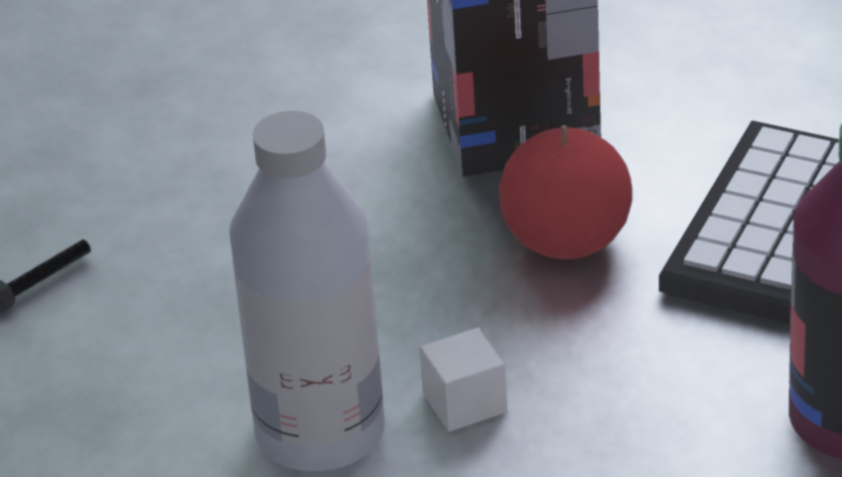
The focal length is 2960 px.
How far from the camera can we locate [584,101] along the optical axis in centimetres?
146.6

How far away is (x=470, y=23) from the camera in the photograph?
142.3 cm

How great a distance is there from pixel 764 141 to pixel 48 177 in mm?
361

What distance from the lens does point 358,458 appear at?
1.32 metres

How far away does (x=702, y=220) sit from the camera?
4.660ft

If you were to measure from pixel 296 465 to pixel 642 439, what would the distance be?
15.5 centimetres

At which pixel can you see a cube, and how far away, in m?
(464, 379), 1.318 m

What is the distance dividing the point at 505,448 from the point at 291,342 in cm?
11.8

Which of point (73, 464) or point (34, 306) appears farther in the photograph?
point (34, 306)

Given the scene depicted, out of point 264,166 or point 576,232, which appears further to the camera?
point 576,232

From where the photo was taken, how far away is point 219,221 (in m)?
1.46

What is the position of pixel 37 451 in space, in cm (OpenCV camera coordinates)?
(-17.4, 9.6, 134.0)

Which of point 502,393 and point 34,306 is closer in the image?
point 502,393

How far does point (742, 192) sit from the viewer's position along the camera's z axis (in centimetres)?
143.0

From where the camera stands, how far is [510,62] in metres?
1.44

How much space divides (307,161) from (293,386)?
11.2cm

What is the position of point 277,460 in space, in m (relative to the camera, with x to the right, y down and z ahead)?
(-0.064, 0.099, 1.324)

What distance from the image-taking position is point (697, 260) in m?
1.39
